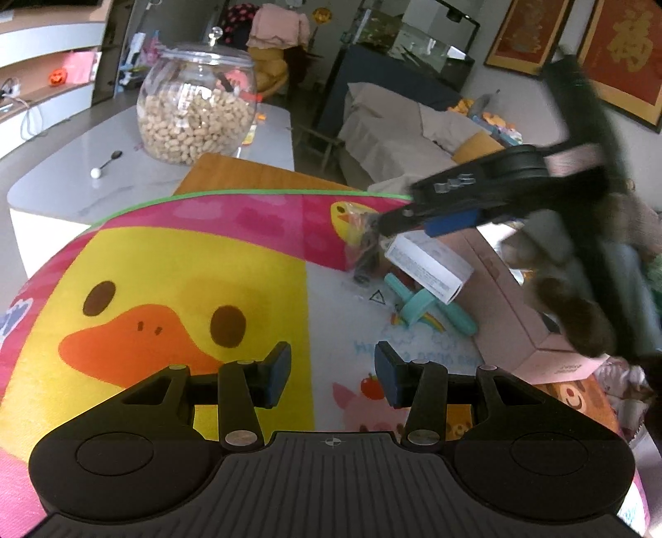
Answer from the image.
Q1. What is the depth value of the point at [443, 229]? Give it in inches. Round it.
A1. 8 in

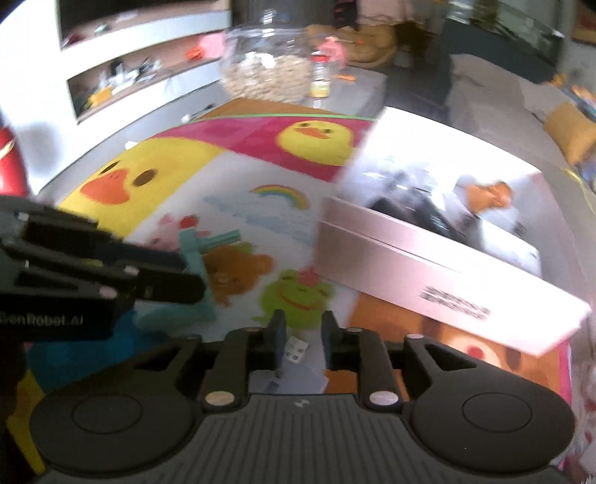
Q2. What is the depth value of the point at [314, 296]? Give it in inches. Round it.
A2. 7 in

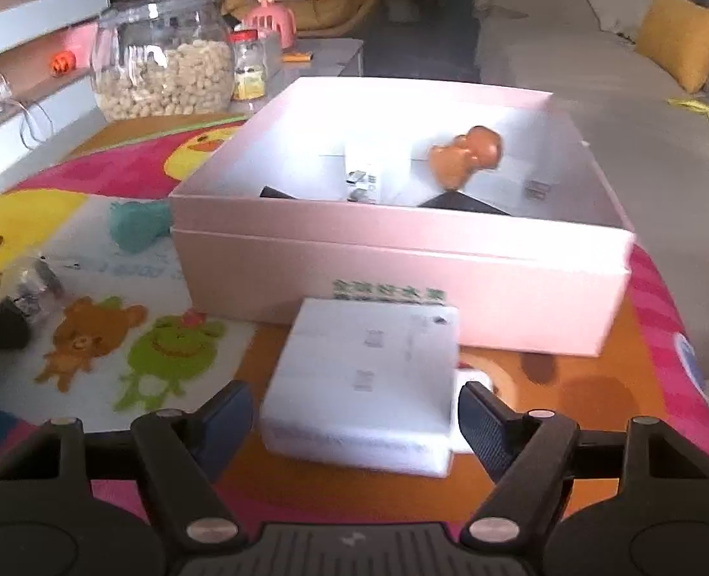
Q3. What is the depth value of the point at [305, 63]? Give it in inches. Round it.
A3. 45 in

